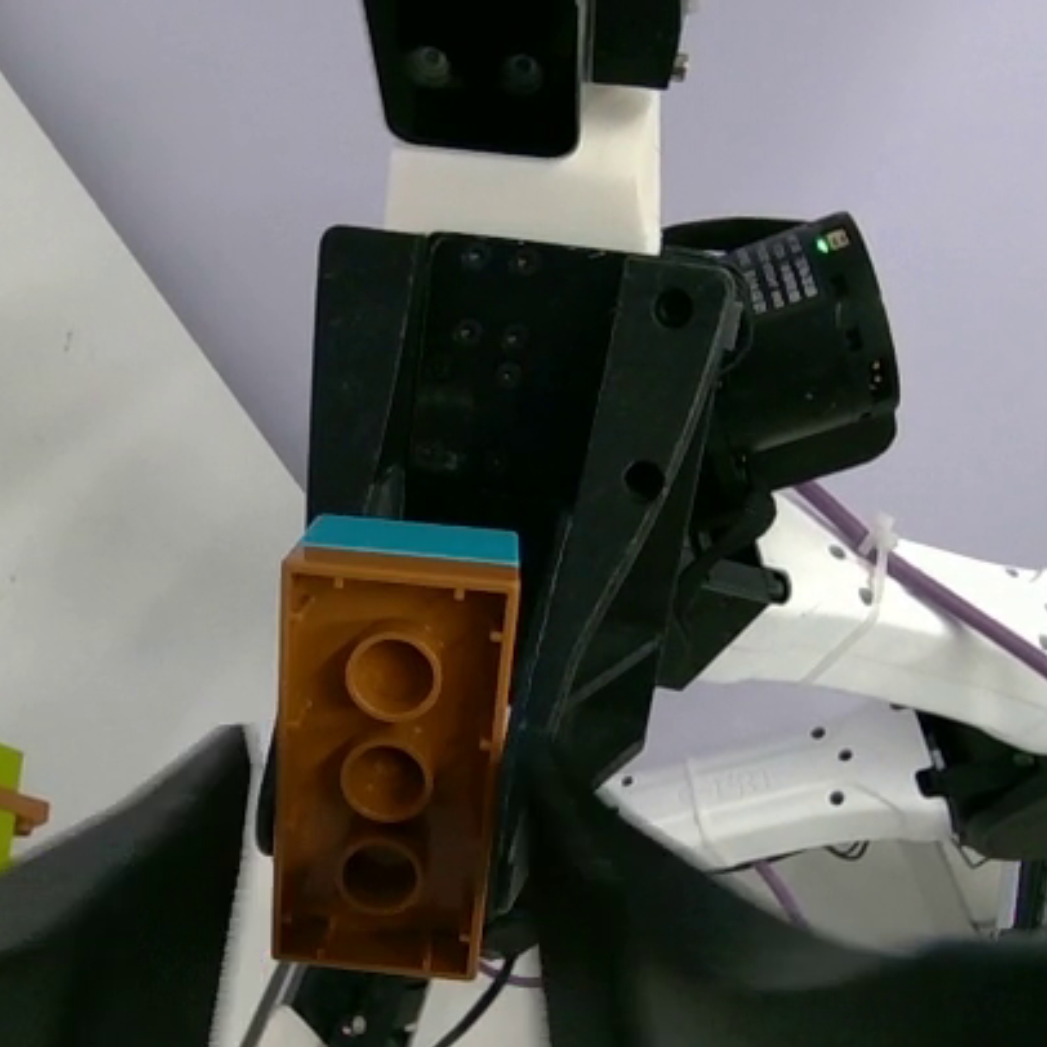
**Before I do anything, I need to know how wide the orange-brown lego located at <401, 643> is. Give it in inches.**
1.2 in or so.

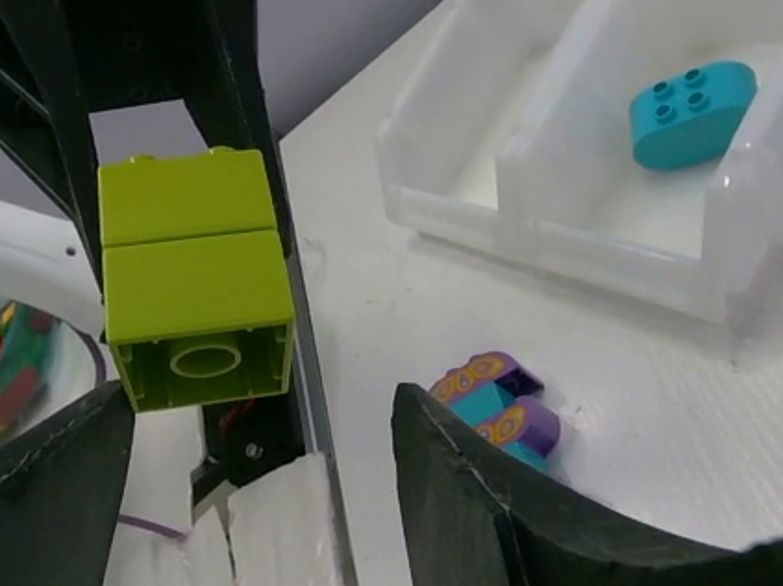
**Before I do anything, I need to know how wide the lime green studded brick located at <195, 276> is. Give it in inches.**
1.2 in or so.

